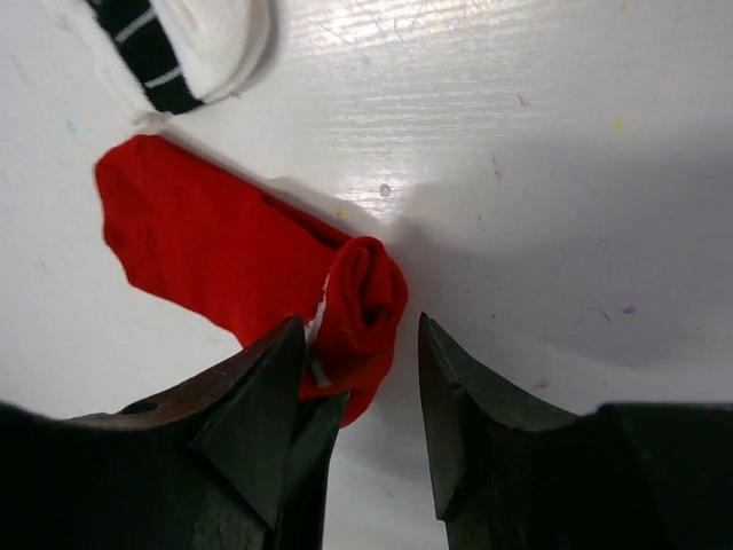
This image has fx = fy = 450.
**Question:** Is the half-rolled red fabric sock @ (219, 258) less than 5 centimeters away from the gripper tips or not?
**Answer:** No

